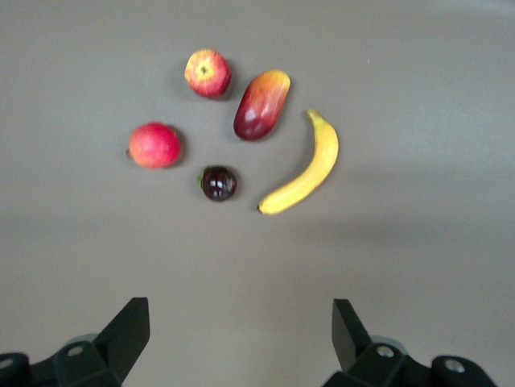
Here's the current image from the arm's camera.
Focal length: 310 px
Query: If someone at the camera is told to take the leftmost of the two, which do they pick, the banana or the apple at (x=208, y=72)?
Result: The apple.
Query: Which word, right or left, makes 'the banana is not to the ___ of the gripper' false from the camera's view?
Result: Right.
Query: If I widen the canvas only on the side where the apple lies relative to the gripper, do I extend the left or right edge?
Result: Left.
